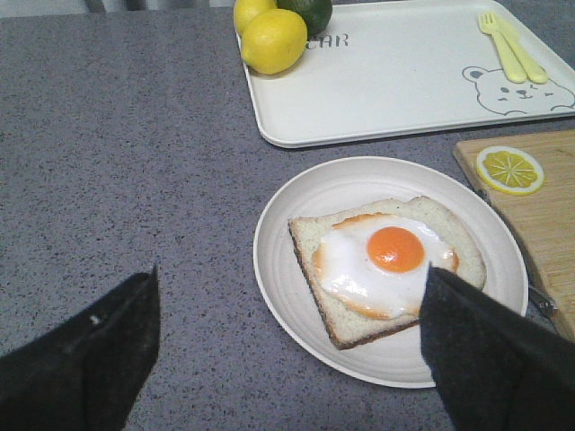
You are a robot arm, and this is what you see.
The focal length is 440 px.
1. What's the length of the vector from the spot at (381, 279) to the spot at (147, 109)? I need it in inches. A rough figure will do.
12 in
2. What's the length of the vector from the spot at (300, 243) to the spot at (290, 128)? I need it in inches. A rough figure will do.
6 in
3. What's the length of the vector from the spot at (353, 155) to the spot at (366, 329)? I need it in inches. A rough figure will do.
7 in
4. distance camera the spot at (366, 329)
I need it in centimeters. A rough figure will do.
29 cm
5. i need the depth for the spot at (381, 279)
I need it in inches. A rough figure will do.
12 in
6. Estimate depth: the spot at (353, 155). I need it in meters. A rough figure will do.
0.43 m
